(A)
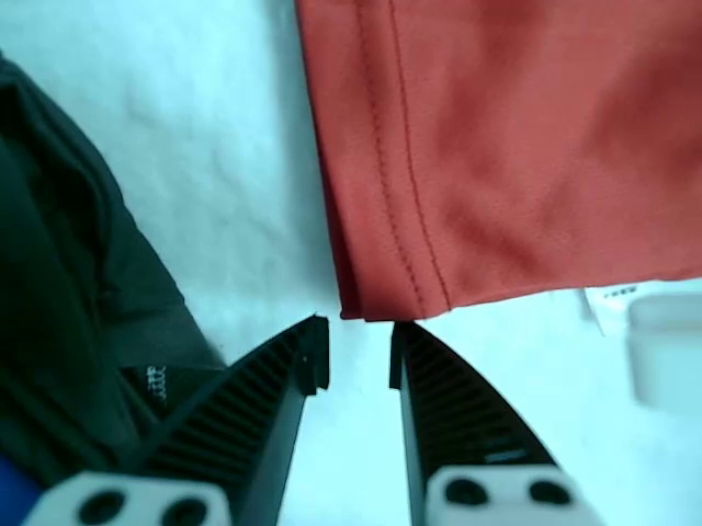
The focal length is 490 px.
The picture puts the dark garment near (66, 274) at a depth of 0.104 m.
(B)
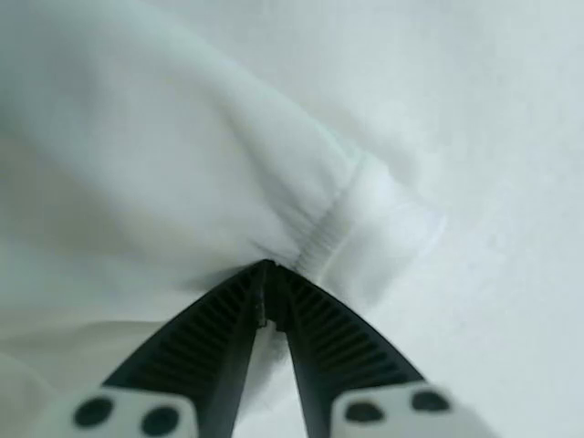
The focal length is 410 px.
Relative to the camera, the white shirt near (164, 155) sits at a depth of 0.116 m.
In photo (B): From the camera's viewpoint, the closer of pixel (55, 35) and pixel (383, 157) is pixel (55, 35).
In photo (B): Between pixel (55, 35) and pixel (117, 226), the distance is 0.052 m.
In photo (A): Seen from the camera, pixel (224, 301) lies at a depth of 0.137 m.
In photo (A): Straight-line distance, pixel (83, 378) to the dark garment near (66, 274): 0.026 m.
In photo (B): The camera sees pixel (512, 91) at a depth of 0.123 m.
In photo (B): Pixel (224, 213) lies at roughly 0.123 m from the camera.
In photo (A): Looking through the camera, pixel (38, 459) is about 0.114 m away.
